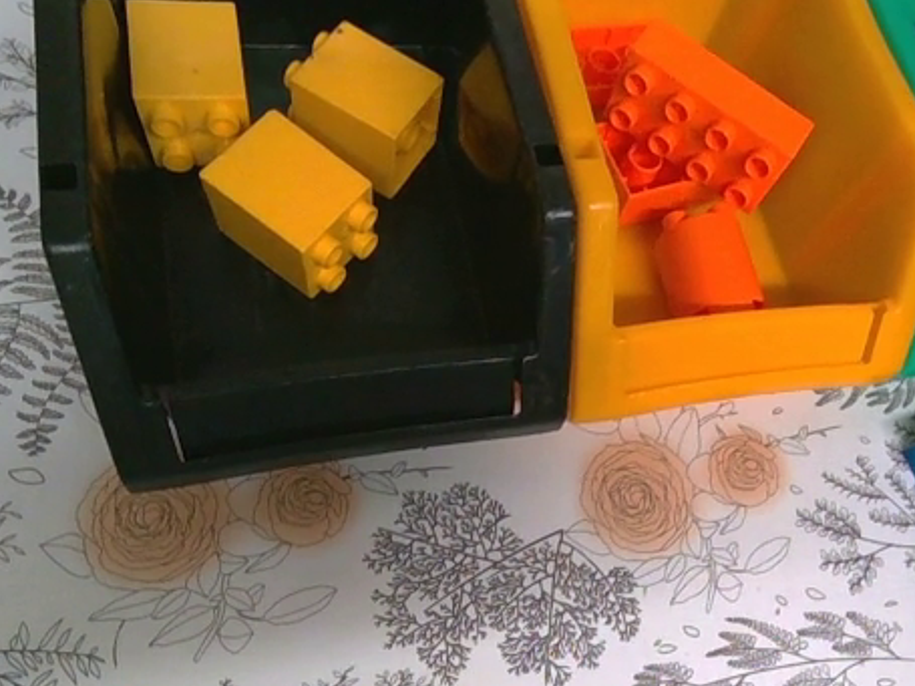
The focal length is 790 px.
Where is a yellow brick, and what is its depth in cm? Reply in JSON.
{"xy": [294, 206], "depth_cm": 22.8}
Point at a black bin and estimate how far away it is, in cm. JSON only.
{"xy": [186, 330], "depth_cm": 24.1}
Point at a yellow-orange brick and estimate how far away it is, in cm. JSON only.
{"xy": [364, 99], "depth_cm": 24.8}
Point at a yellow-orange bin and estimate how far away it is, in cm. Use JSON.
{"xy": [843, 236], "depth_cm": 26.9}
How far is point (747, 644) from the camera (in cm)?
25.4
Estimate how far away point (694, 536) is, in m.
0.262
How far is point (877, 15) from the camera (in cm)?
25.6
